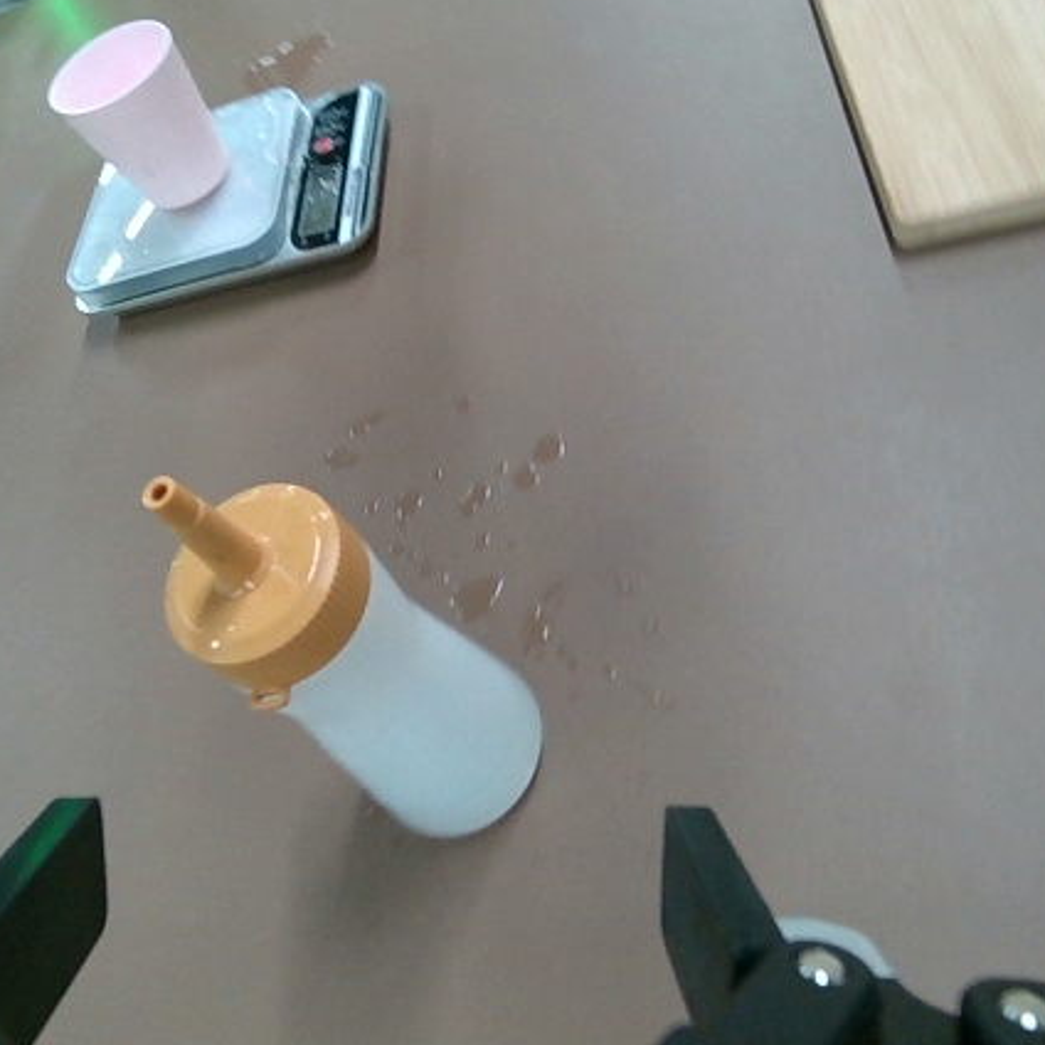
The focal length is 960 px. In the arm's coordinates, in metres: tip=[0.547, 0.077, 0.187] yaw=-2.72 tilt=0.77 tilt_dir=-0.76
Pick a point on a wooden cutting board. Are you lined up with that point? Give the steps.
Wooden cutting board: pixel (1016, 92)
Spot straight below the gripper: (627, 955)
Error right in the image ≈ 0.225 m
Error up in the image ≈ 0.340 m
Image right, in the arm's axes = (cos(yaw), sin(yaw)) = (cos(-2.72), sin(-2.72)) = (-0.912, -0.409)
Image up, in the arm's axes = (-sin(yaw), cos(yaw)) = (0.409, -0.912)
Move = error right × image right + error up × image up = 0.225 × (-0.912, -0.409) + 0.340 × (0.409, -0.912) = (-0.066, -0.402) m
Goal = tip + move = (0.547, 0.077) + (-0.066, -0.402) = (0.481, -0.325) m
Distance to move = √((-0.066)² + (-0.402)²) = 0.407 m
Lined up (within 0.02 m)? 0.407 ≥ 0.02, so no
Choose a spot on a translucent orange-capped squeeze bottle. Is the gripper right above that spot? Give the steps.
Translucent orange-capped squeeze bottle: pixel (282, 597)
Spot straight below the gripper: (627, 955)
Error right in the image ≈ -0.044 m
Error up in the image ≈ 0.066 m
Image right, in the arm's axes = (cos(yaw), sin(yaw)) = (cos(-2.72), sin(-2.72)) = (-0.912, -0.409)
Image up, in the arm's axes = (-sin(yaw), cos(yaw)) = (0.409, -0.912)
Move = error right × image right + error up × image up = -0.044 × (-0.912, -0.409) + 0.066 × (0.409, -0.912) = (0.067, -0.042) m
Goal = tip + move = (0.547, 0.077) + (0.067, -0.042) = (0.614, 0.035) m
Distance to move = √(0.067² + (-0.042)²) = 0.079 m
Lined up (within 0.02 m)? 0.079 ≥ 0.02, so no
